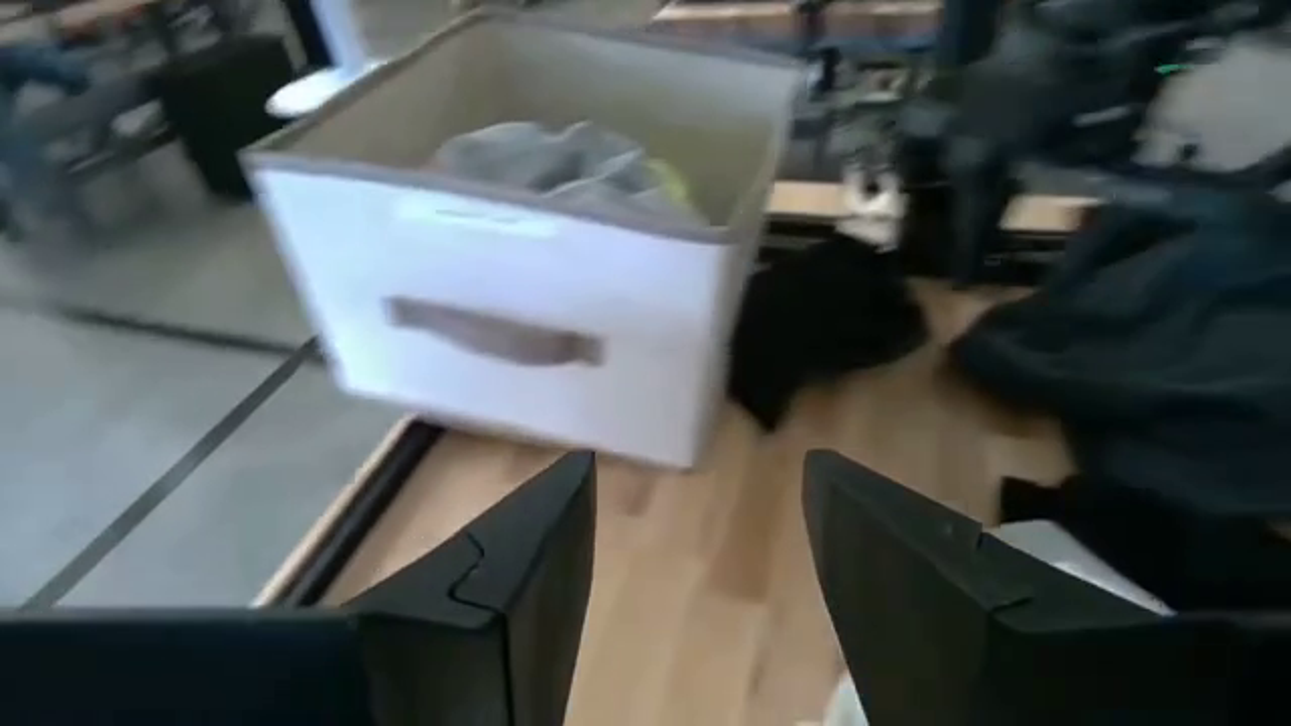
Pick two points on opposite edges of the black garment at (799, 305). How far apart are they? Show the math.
True span ~ 10.9 cm
Edges: (776, 263), (838, 374)
Apparent span = sqrt((838 - 776)**2 + (374 - 263)**2) = 127 px
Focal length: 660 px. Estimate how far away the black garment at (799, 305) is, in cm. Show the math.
Depth = focal length * true span / apparent span = 660 * 10.9 / 127 = 56.6 cm
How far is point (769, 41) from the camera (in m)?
1.573
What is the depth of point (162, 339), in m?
2.328
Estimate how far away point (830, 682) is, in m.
0.359
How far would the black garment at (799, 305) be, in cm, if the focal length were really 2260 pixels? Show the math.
Depth = focal length * true span / apparent span = 2260 * 10.9 / 127 = 194.0 cm
